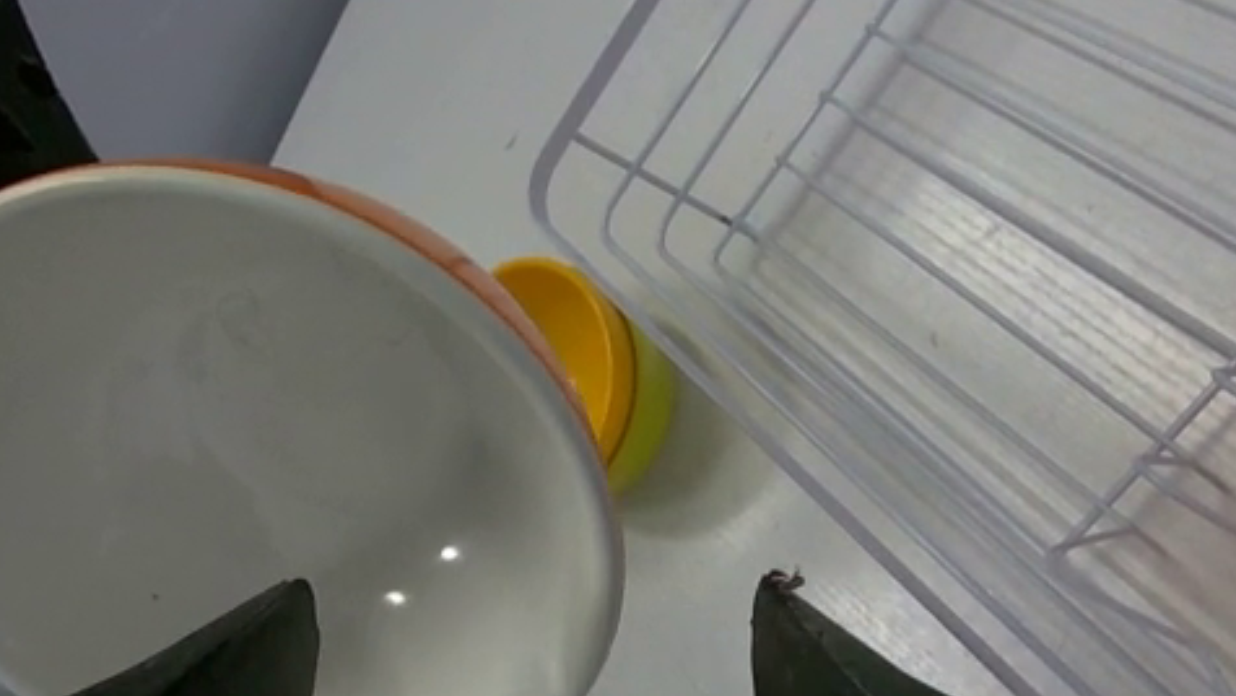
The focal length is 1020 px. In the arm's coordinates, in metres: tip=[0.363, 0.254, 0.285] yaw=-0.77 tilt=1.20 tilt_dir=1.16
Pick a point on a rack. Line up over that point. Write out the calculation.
Rack: pixel (975, 162)
Going straight down, the gripper lands at: (570, 609)
Error right in the image ≈ -0.021 m (measured parallel to the ground, though from here the point appears right of the landing spot)
Error up in the image ≈ 0.181 m
Image right, in the arm's axes = (cos(yaw), sin(yaw)) = (cos(-0.77), sin(-0.77)) = (0.718, -0.696)
Image up, in the arm's axes = (-sin(yaw), cos(yaw)) = (0.696, 0.718)
Move = error right · image right + error up · image up = -0.021 · (0.718, -0.696) + 0.181 · (0.696, 0.718) = (0.111, 0.145) m
Target = tip + move = (0.363, 0.254) + (0.111, 0.145) = (0.474, 0.399) m
Length of the move = √(0.111² + 0.145²) = 0.183 m
Lined up before the move (within 0.02 m)? 0.183 ≥ 0.02, so no
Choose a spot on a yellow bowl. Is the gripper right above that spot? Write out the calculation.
Yellow bowl: pixel (582, 328)
Going straight down, the gripper lands at: (570, 609)
Error right in the image ≈ -0.182 m
Error up in the image ≈ 0.140 m
Image right, in the arm's axes = (cos(yaw), sin(yaw)) = (cos(-0.77), sin(-0.77)) = (0.718, -0.696)
Image up, in the arm's axes = (-sin(yaw), cos(yaw)) = (0.696, 0.718)
Move = error right · image right + error up · image up = -0.182 · (0.718, -0.696) + 0.140 · (0.696, 0.718) = (-0.033, 0.227) m
Target = tip + move = (0.363, 0.254) + (-0.033, 0.227) = (0.330, 0.481) m
Length of the move = √((-0.033)² + 0.227²) = 0.229 m
Lined up (within 0.02 m)? 0.229 ≥ 0.02, so no
